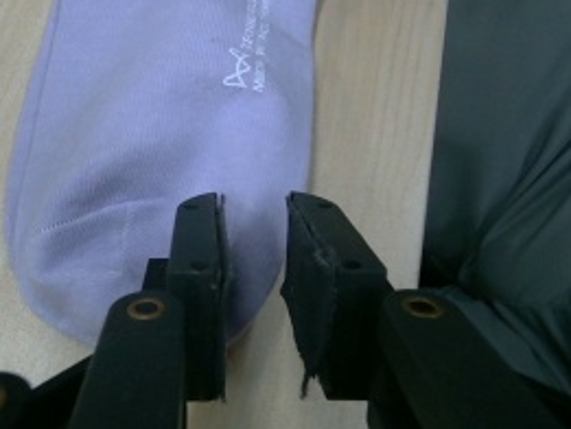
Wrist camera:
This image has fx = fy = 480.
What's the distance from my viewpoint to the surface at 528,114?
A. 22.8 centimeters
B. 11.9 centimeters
A. 22.8 centimeters
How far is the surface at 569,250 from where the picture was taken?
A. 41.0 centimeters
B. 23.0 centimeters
B. 23.0 centimeters
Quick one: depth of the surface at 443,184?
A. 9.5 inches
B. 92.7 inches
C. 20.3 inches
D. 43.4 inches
A. 9.5 inches
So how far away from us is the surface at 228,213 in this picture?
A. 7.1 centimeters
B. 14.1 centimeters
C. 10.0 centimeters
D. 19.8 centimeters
C. 10.0 centimeters
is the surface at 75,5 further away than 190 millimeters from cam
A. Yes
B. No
B. No
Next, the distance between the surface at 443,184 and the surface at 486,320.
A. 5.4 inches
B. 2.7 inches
B. 2.7 inches
